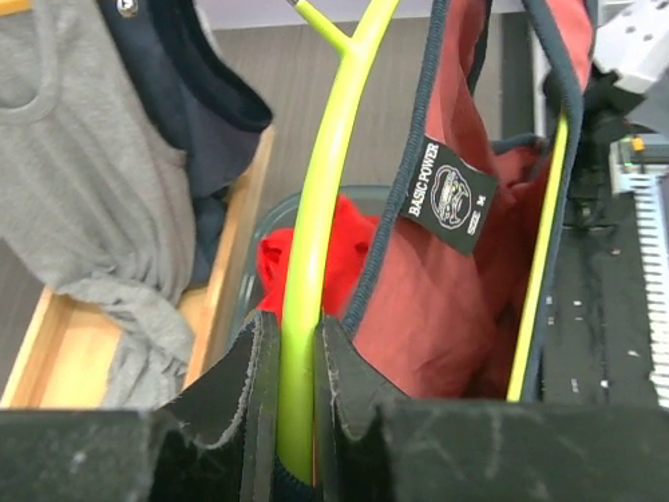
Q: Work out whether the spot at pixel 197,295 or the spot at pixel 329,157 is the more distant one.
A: spot at pixel 197,295
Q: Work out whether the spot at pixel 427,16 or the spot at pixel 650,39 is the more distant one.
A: spot at pixel 427,16
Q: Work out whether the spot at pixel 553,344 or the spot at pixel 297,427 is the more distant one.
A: spot at pixel 553,344
